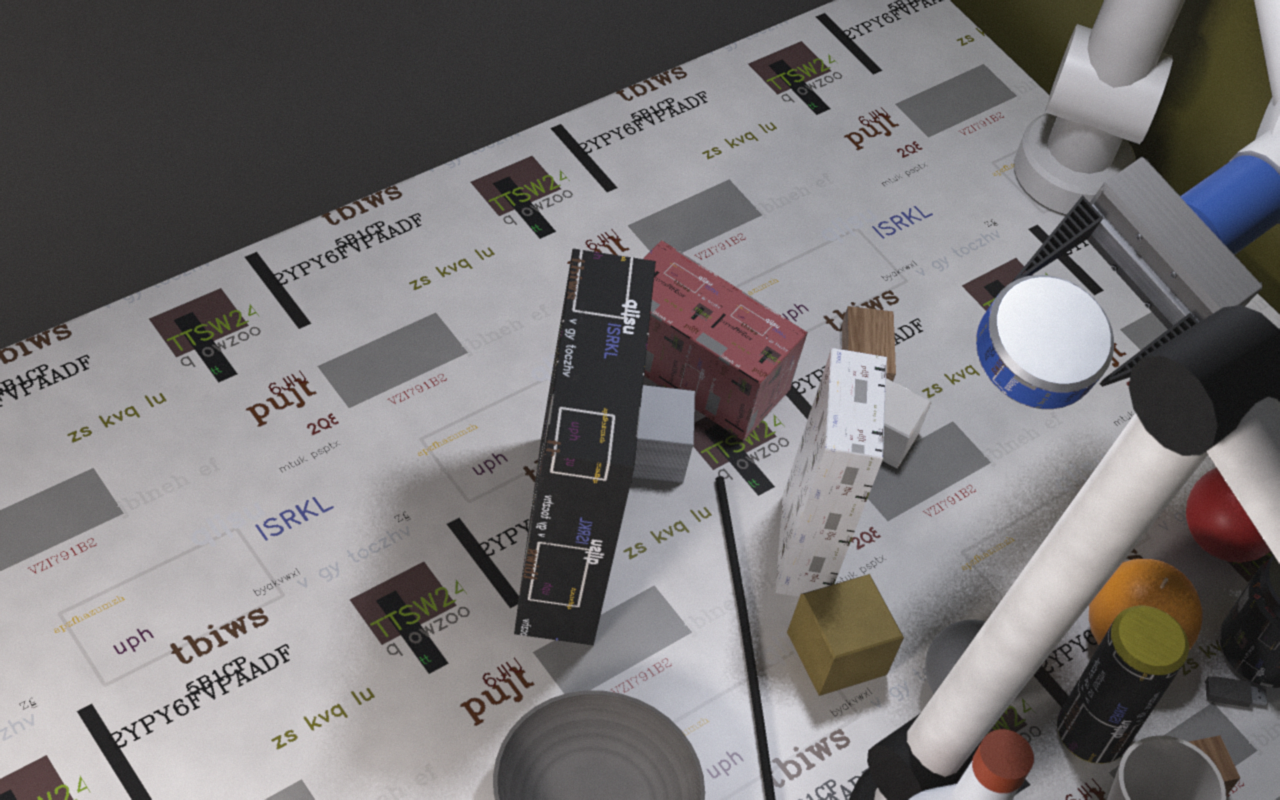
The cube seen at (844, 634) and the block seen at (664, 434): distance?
about 21 centimetres
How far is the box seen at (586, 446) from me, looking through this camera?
about 135 centimetres
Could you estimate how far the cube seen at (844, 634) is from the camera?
about 148 centimetres
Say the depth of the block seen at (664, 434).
about 157 centimetres
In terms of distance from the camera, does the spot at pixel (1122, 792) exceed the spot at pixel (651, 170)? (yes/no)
no
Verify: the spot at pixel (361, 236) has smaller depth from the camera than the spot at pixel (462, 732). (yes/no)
no
